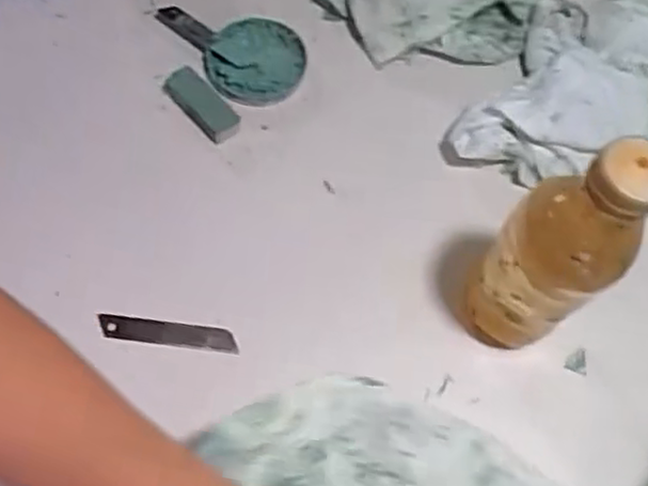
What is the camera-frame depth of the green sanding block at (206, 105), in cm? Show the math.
Opposite edges: (171, 73), (233, 135)
True size across the view ~ 7.2 cm
Apparent size = sqrt((233 - 171)**2 + (135 - 73)**2) = 88 px
Focal length ~ 750 px
Depth = focal length * true size / apparent size = 750 * 7.2 / 88 = 61.4 cm
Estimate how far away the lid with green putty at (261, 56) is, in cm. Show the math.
Opposite edges: (202, 60), (307, 60)
True size across the view ~ 8.8 cm
Apparent size = 307 - 202 = 105 px
Depth = focal length * true size / apparent size = 750 * 8.8 / 105 = 62.9 cm
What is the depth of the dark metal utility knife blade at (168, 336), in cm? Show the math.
Opposite edges: (99, 325), (236, 342)
True size across the view ~ 9.9 cm
Apparent size = sqrt((236 - 99)**2 + (342 - 325)**2) = 138 px
Depth = focal length * true size / apparent size = 750 * 9.9 / 138 = 53.8 cm
